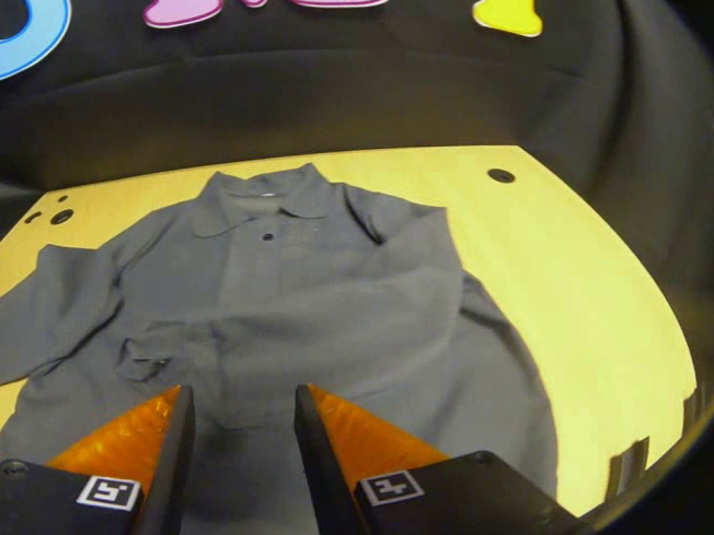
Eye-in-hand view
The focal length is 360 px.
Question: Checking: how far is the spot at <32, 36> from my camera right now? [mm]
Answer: 232

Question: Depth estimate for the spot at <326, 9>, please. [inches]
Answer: 15.0

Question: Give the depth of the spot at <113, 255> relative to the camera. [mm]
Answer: 410

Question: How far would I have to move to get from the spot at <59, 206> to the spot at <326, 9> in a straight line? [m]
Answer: 0.670

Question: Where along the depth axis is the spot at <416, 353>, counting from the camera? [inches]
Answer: 12.2

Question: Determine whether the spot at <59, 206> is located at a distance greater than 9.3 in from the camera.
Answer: Yes.

